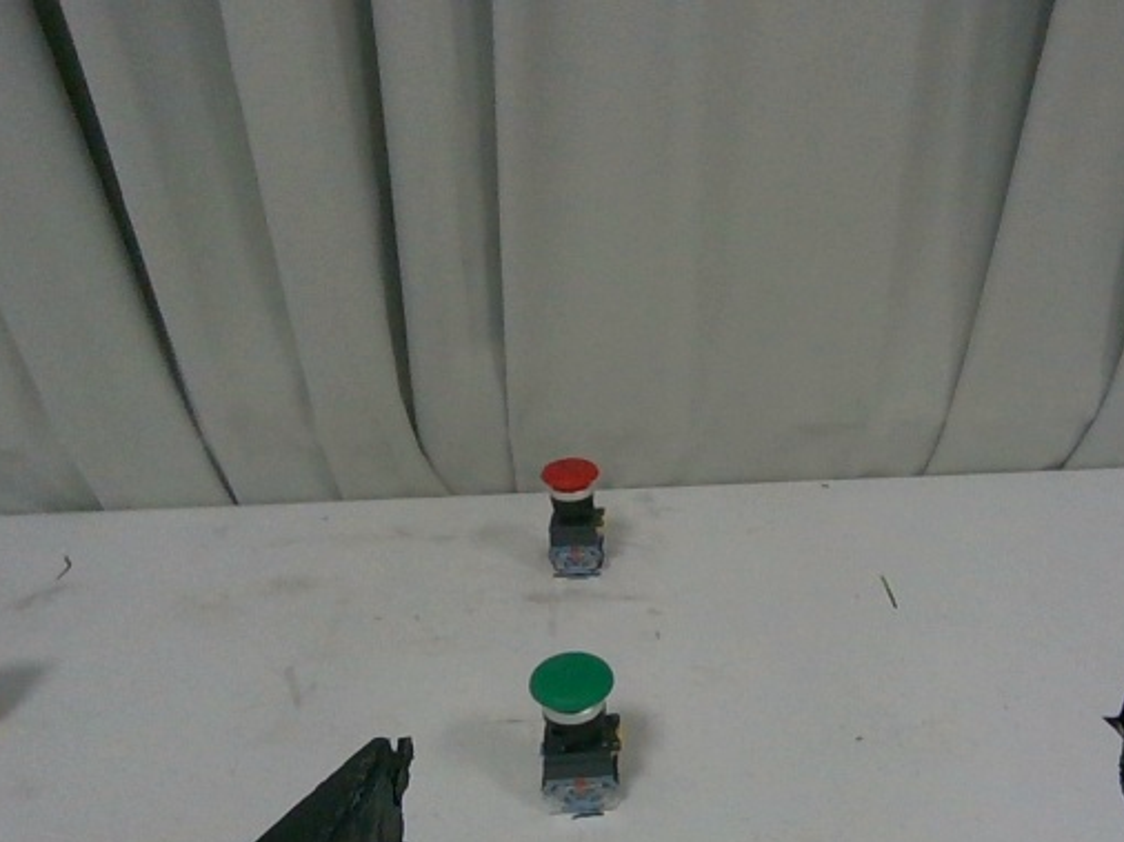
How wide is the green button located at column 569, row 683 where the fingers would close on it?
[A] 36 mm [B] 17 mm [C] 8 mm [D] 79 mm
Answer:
A
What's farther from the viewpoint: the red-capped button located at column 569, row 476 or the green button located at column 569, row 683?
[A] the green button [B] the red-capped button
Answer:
B
